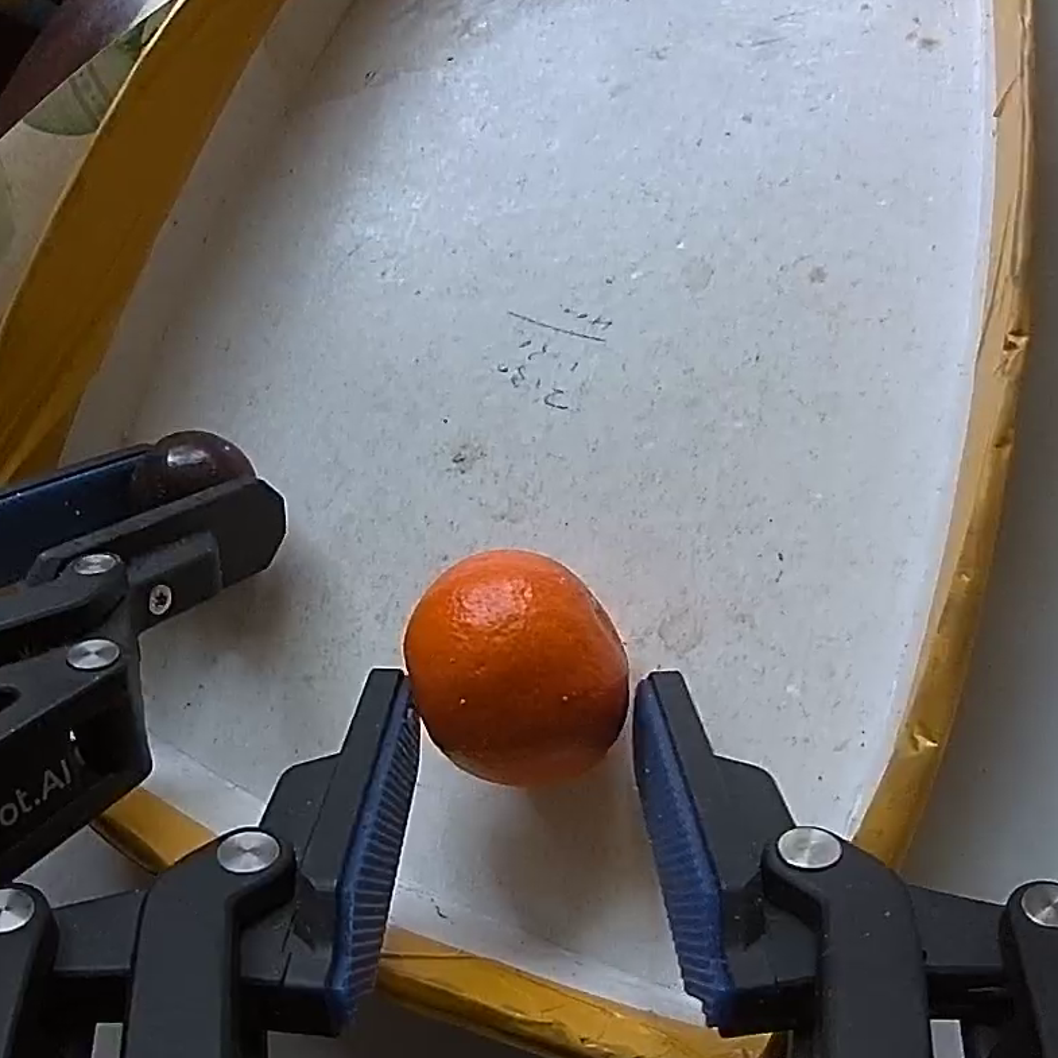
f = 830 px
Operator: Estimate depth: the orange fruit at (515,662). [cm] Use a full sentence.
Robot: The depth of the orange fruit at (515,662) is 10.5 cm.
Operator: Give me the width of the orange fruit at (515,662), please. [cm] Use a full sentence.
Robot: The real width of the orange fruit at (515,662) is roughly 3.0 cm.
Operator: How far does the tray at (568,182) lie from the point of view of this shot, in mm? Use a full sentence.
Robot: The estimated depth of the tray at (568,182) from the camera is 175 mm.
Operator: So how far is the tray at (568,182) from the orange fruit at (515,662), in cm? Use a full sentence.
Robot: As the crow flies, the tray at (568,182) to the orange fruit at (515,662) is 11.4 cm.
